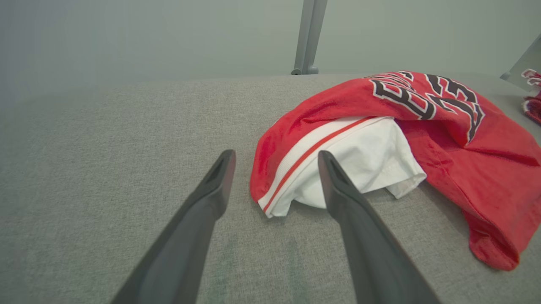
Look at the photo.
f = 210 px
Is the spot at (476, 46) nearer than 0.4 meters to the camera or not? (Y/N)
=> N
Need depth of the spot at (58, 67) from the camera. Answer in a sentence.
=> The photo places the spot at (58, 67) at a depth of 0.450 meters.
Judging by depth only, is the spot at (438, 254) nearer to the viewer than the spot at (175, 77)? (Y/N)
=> Y
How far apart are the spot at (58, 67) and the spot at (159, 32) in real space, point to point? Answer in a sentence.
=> Going straight from the spot at (58, 67) to the spot at (159, 32) covers 0.251 meters.
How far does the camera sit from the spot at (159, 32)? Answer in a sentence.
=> The camera's distance to the spot at (159, 32) comes out to 0.463 meters.
